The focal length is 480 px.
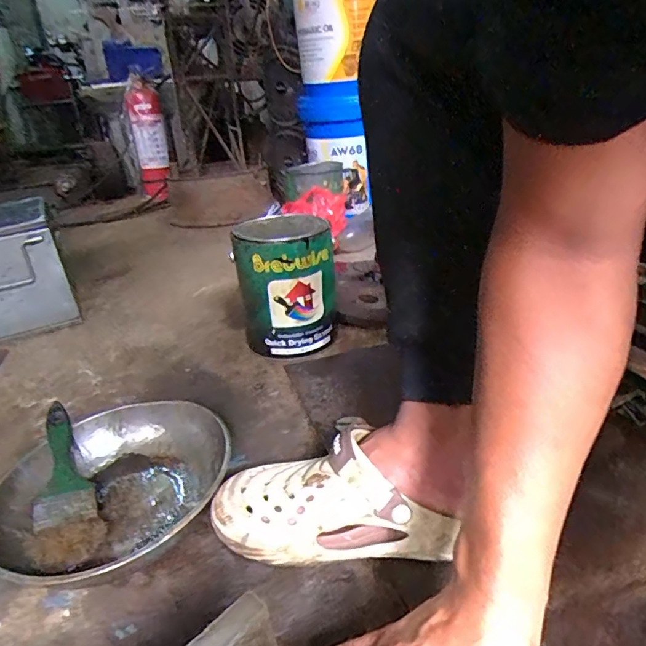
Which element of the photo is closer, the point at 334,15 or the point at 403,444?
the point at 403,444

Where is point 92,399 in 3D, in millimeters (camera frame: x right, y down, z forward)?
(-372, 124, 777)

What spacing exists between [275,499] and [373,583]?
0.11 metres

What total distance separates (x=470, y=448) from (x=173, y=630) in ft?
0.98

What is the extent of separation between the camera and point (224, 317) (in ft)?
3.37

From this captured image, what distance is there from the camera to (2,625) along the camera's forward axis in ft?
1.44

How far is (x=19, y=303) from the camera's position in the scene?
106.4 centimetres

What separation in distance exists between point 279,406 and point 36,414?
395 mm

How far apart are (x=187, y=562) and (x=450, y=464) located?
274 mm

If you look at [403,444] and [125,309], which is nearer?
[403,444]

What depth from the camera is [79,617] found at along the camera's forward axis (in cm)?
43.2

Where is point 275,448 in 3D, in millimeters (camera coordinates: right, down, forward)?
(-61, 161, 619)

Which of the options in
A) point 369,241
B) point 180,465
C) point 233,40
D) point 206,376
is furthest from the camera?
point 233,40

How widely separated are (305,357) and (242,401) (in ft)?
0.47

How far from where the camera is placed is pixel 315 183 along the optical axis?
52.25 inches

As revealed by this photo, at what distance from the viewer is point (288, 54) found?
5.104ft

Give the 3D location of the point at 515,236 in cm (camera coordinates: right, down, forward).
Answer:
(10.6, -4.7, 26.4)

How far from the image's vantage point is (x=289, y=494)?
42.9 centimetres

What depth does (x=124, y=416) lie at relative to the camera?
24.80 inches

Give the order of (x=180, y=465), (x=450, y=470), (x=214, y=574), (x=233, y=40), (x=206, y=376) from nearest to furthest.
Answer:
(x=450, y=470), (x=214, y=574), (x=180, y=465), (x=206, y=376), (x=233, y=40)

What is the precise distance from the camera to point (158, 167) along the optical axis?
269.9cm

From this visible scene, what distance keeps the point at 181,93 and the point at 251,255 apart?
131.8 centimetres

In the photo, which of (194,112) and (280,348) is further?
(194,112)
